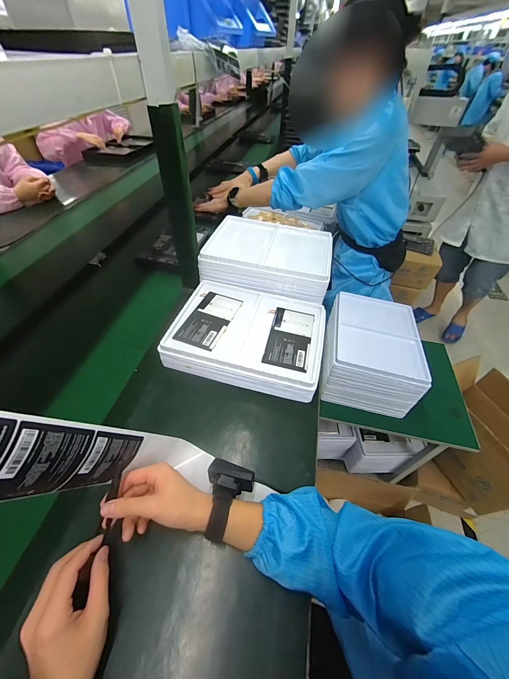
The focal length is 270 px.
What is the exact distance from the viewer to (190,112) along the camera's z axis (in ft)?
6.336

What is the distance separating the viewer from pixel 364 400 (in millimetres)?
760

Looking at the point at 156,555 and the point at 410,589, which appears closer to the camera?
the point at 410,589

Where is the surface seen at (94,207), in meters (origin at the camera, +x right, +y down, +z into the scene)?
(-0.706, -0.584, 1.177)

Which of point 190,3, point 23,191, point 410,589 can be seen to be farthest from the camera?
point 23,191

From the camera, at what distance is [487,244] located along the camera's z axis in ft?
3.940

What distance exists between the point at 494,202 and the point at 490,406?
844 mm

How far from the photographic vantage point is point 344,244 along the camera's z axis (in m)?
1.039

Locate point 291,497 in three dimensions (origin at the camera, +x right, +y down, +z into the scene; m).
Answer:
(0.052, 0.226, 0.382)

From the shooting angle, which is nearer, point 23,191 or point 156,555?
point 156,555

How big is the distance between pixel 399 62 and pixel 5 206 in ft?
4.515

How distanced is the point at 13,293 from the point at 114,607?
2.859 ft

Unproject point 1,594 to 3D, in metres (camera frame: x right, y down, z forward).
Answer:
(-0.319, 0.321, 0.337)

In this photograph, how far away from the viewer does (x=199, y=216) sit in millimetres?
1001

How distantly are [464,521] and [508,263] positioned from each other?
1.080 meters

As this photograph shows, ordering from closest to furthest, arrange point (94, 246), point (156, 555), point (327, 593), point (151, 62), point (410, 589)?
point (410, 589) < point (327, 593) < point (156, 555) < point (151, 62) < point (94, 246)

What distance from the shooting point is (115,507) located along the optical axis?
1.076 feet

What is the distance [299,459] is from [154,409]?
0.926 feet

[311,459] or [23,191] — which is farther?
[23,191]

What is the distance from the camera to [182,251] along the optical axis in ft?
2.076

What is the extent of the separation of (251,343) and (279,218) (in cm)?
66.9

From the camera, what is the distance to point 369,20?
0.673 metres

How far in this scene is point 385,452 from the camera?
3.057ft
